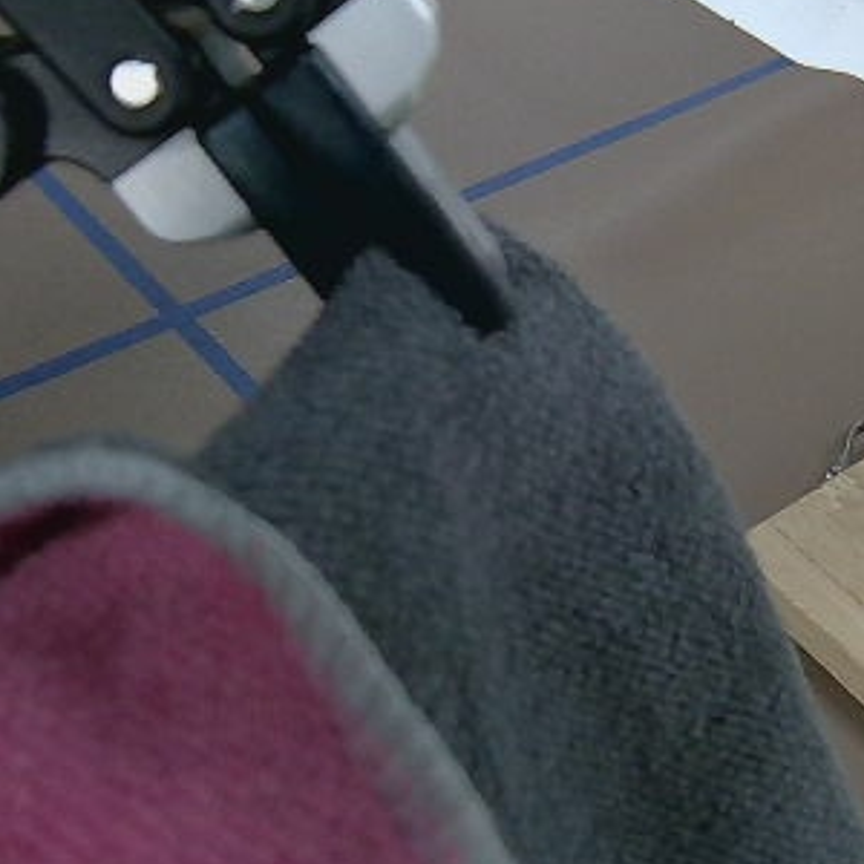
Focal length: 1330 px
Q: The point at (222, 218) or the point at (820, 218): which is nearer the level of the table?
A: It's the point at (820, 218).
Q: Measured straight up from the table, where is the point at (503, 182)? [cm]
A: Its height is 0.0 cm.
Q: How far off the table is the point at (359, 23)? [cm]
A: It's 29.6 cm up.
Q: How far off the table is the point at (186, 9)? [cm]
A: It's 29.3 cm up.
